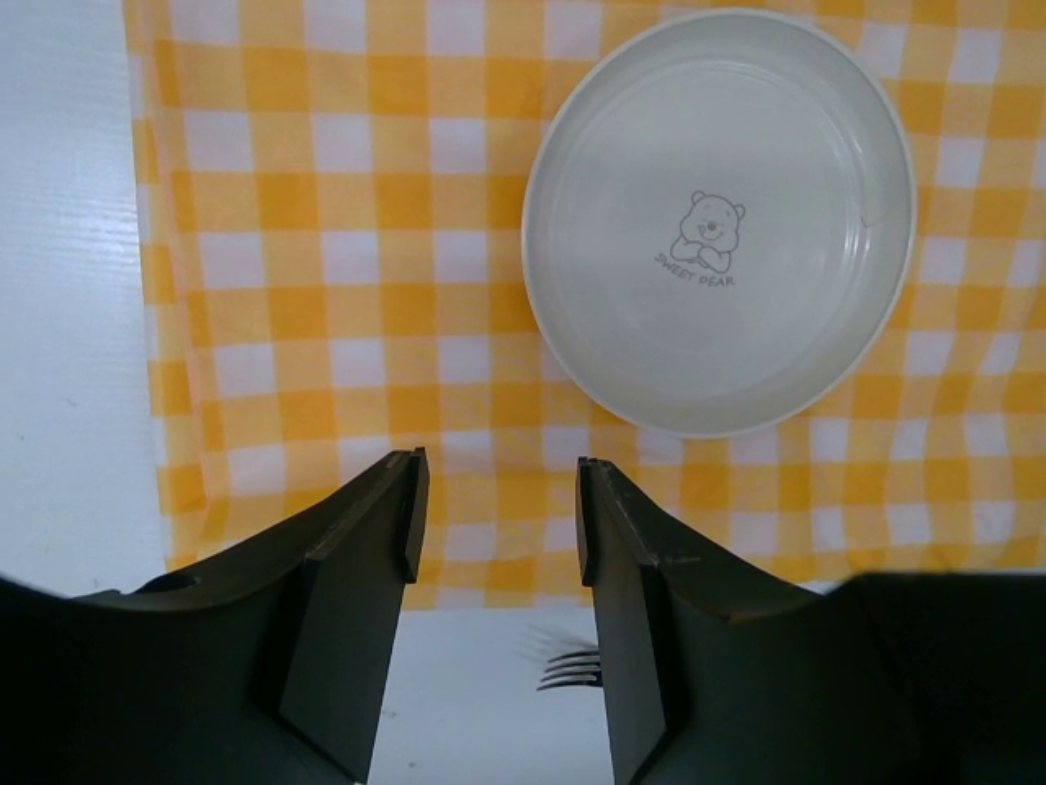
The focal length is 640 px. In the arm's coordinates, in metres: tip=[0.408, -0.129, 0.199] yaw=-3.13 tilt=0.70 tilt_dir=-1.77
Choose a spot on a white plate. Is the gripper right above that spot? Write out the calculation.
White plate: pixel (721, 205)
Where the gripper would land: (452, 359)
Gap right in the picture ≈ 0.135 m
Gap up in the picture ≈ 0.076 m
Picture right, in the arm's axes = (cos(yaw), sin(yaw)) = (cos(-3.13), sin(-3.13)) = (-1.000, -0.012)
Picture up, in the arm's axes = (-sin(yaw), cos(yaw)) = (0.012, -1.000)
Move = gap right × picture right + gap up × picture up = 0.135 × (-1.000, -0.012) + 0.076 × (0.012, -1.000) = (-0.134, -0.078) m
Target = tip + move = (0.408, -0.129) + (-0.134, -0.078) = (0.274, -0.207) m
Distance to move = √((-0.134)² + (-0.078)²) = 0.155 m
Lined up (within 0.02 m)? 0.155 ≥ 0.02, so no
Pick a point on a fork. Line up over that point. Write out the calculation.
Fork: pixel (576, 669)
Where the gripper would land: (452, 359)
Gap right in the picture ≈ 0.070 m
Gap up in the picture ≈ -0.191 m
Picture right, in the arm's axes = (cos(yaw), sin(yaw)) = (cos(-3.13), sin(-3.13)) = (-1.000, -0.012)
Picture up, in the arm's axes = (-sin(yaw), cos(yaw)) = (0.012, -1.000)
Move = gap right × picture right + gap up × picture up = 0.070 × (-1.000, -0.012) + (-0.191) × (0.012, -1.000) = (-0.072, 0.190) m
Target = tip + move = (0.408, -0.129) + (-0.072, 0.190) = (0.336, 0.061) m
Distance to move = √((-0.072)² + 0.190²) = 0.203 m
Lined up before the move (within 0.02 m)? 0.203 ≥ 0.02, so no
